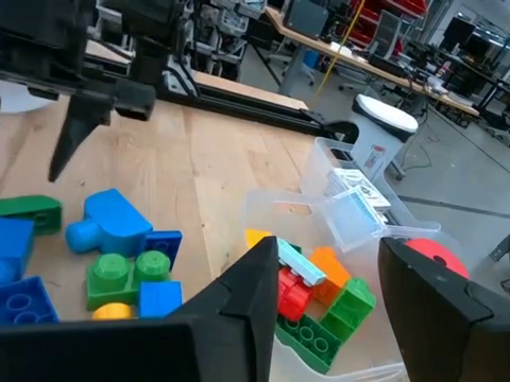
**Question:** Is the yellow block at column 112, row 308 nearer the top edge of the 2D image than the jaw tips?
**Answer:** No.

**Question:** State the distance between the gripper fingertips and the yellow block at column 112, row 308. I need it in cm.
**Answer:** That's about 21.0 centimeters.

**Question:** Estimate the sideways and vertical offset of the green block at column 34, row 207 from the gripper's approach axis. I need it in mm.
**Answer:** In gripper coordinates, pointing the fingers straight at the green block at column 34, row 207 calls for a shift of 235 millimeters to the left and 57 millimeters down.

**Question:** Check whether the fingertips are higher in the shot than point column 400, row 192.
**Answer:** No.

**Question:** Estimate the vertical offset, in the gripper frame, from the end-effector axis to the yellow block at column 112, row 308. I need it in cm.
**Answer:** The up/down move of the end effector in its own frame that lines it up with the yellow block at column 112, row 308 is 10.9 centimeters down.

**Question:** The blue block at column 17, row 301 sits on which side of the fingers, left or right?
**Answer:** Going by the photo, left.

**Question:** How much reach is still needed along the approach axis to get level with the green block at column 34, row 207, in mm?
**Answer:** Approx. 168 millimeters.

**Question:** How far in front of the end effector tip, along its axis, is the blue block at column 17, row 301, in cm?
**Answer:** 9.4 centimeters from the fingertips.

